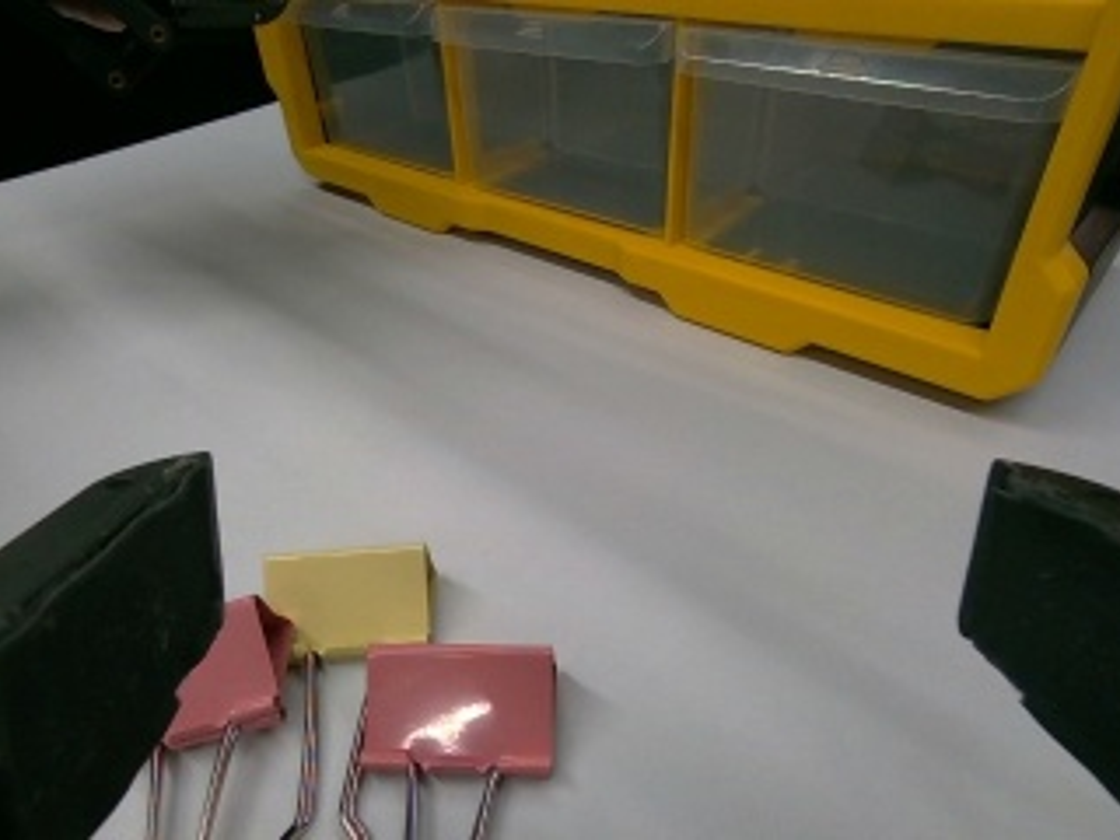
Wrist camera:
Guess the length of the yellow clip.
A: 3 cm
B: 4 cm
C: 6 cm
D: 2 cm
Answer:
B
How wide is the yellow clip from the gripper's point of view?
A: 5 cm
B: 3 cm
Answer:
B
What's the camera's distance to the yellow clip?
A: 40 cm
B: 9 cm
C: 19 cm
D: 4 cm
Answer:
C
